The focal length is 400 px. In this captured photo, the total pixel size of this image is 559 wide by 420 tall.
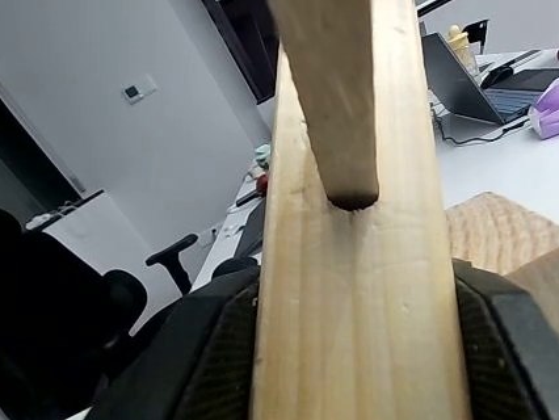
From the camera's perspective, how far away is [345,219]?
8.8cm

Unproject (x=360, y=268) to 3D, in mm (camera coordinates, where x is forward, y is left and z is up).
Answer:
(81, -17, -12)

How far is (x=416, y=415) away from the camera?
0.214ft

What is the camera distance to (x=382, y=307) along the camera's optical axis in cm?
7.6

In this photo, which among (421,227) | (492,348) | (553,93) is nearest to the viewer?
(492,348)

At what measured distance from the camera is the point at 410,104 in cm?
10.0

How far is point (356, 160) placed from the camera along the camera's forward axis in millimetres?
76

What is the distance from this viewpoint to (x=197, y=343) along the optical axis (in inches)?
2.63

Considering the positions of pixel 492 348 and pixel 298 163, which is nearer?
pixel 492 348

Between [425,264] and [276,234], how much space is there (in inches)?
1.32

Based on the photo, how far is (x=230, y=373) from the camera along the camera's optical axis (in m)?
0.071

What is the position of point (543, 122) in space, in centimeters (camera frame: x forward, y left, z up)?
(63.4, -44.8, 15.0)

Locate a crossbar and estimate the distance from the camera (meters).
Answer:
(324,24), 0.057 meters

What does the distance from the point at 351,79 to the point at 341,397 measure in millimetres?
55

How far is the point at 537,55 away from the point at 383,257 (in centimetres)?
134.1

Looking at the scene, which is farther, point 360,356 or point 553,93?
point 553,93

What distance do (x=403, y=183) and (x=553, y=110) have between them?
704 mm

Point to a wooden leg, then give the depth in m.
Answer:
(357,340), 0.074 m

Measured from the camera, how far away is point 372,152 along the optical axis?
0.074 metres
